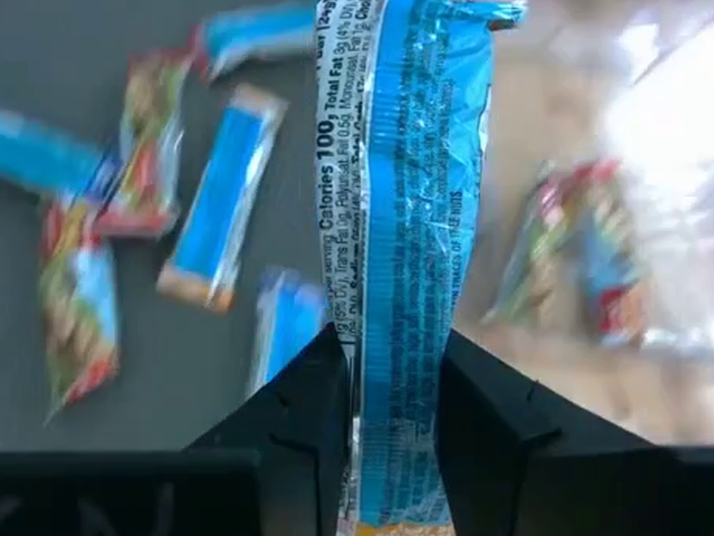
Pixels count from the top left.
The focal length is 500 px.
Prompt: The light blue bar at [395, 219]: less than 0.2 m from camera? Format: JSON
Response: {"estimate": true}

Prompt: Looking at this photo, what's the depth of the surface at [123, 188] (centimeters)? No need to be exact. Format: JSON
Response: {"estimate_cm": 28}

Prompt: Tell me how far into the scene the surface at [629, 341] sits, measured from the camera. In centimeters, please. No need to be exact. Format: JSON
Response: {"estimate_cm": 31}

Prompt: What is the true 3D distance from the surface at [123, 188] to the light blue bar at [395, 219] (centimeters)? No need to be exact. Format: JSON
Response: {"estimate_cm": 24}

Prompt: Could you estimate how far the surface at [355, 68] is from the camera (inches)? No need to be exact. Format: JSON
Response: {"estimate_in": 3}

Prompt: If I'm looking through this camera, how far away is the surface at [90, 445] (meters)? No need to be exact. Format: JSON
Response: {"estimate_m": 0.25}

